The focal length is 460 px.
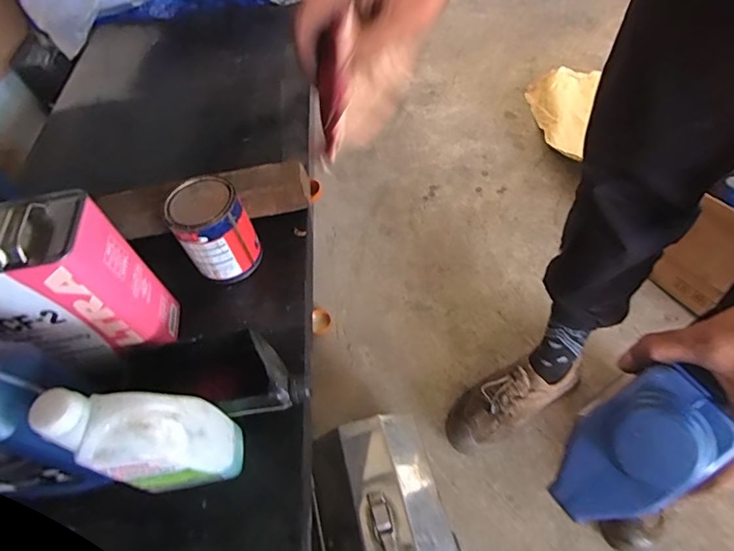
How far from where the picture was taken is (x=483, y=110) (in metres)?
1.440

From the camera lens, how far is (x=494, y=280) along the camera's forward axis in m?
1.073

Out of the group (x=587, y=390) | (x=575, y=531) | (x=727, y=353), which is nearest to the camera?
(x=727, y=353)

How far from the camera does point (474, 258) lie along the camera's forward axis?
1116 mm

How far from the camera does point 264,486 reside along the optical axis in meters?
0.573

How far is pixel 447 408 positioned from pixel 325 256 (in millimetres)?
441

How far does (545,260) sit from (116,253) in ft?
2.831

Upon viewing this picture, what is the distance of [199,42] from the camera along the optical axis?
115.1cm

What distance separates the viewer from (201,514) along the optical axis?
0.556 metres

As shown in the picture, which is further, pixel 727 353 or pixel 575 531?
pixel 575 531

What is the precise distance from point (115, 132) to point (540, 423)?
42.91 inches

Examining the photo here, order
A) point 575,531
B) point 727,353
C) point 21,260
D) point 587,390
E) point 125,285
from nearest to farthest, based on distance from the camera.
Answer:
point 727,353
point 21,260
point 125,285
point 575,531
point 587,390

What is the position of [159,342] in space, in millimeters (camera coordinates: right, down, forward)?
(-288, 93, 640)

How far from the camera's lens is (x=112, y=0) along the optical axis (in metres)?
1.190

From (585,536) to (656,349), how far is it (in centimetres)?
61.5

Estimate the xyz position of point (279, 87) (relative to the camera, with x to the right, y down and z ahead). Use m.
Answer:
(-0.206, -0.441, 1.082)

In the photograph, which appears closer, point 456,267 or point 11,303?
point 11,303

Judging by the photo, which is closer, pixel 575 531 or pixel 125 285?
pixel 125 285

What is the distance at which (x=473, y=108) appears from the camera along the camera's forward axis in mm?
1443

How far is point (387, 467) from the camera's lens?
71.1cm

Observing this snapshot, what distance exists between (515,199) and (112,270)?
94.4cm

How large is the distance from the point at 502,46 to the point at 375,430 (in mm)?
1418

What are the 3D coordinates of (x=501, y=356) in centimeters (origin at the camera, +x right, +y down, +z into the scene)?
(27.6, 16.7, 94.9)
